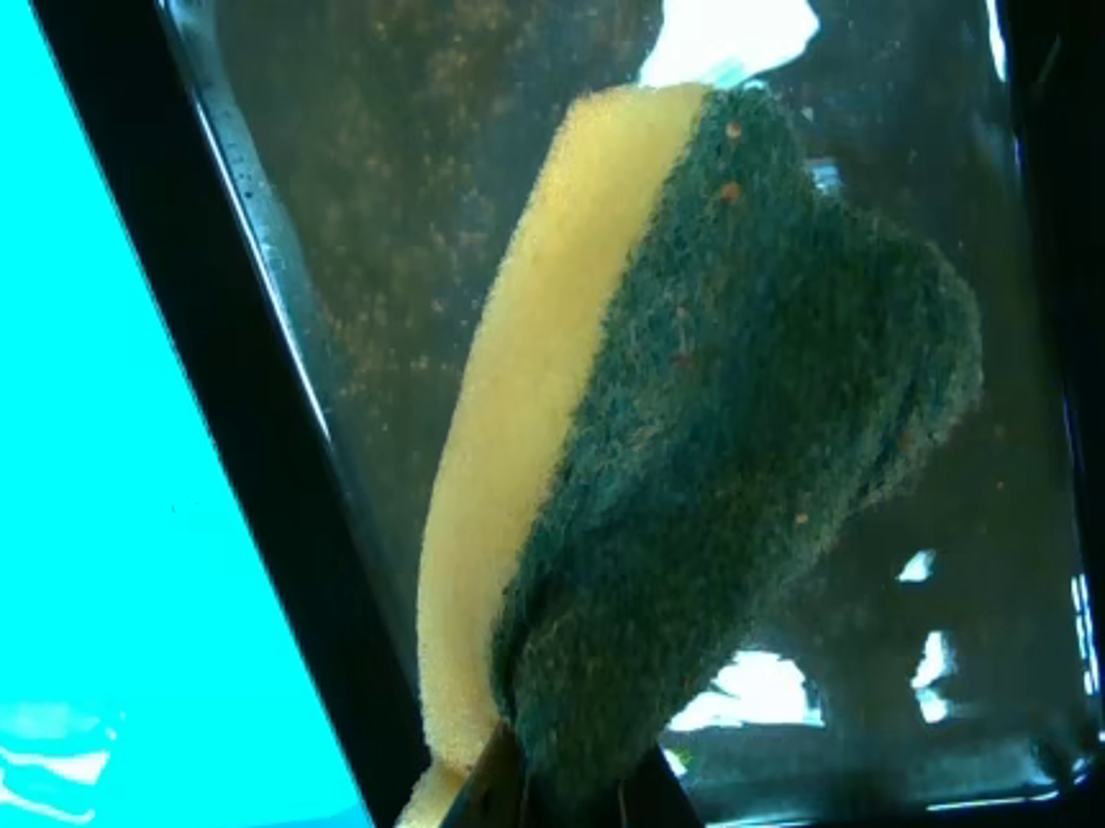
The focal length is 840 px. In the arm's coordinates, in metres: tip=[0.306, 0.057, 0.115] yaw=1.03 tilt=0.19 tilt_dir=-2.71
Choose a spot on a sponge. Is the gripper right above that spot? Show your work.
Sponge: pixel (721, 375)
Going straight down, the gripper lands at: (567, 763)
Error right in the picture: about 0.015 m
Error up in the picture: about 0.042 m
Picture right, in the arm's axes = (cos(yaw), sin(yaw)) = (cos(1.03), sin(1.03)) = (0.515, 0.857)
Picture up, in the arm's axes = (-sin(yaw), cos(yaw)) = (-0.857, 0.515)
Move = error right * picture right + error up * picture up = 0.015 * (0.515, 0.857) + 0.042 * (-0.857, 0.515) = (-0.028, 0.034) m
Goal = tip + move = (0.306, 0.057) + (-0.028, 0.034) = (0.278, 0.091) m
Distance to move = sqrt((-0.028)^2 + 0.034^2) = 0.044 m
Lined up (within 0.02 m)? 0.044 >= 0.02, so no
